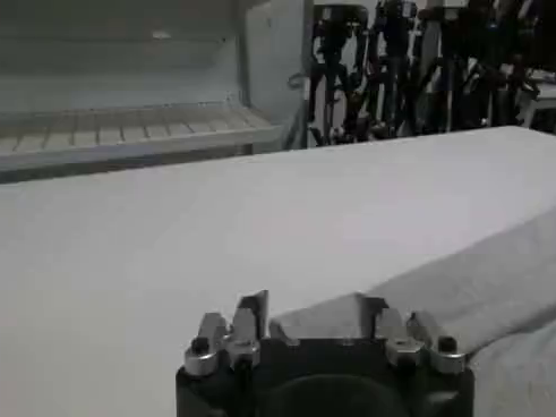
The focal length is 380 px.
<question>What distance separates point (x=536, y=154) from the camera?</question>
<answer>~69.5 cm</answer>
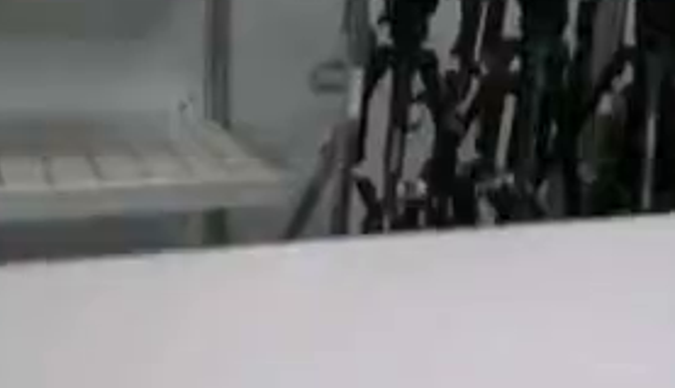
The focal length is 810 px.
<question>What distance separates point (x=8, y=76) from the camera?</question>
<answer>~123.9 cm</answer>
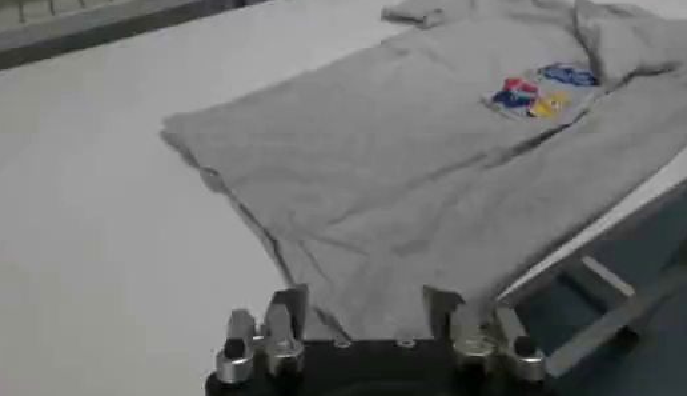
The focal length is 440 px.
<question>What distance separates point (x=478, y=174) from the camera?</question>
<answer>~37.6 cm</answer>
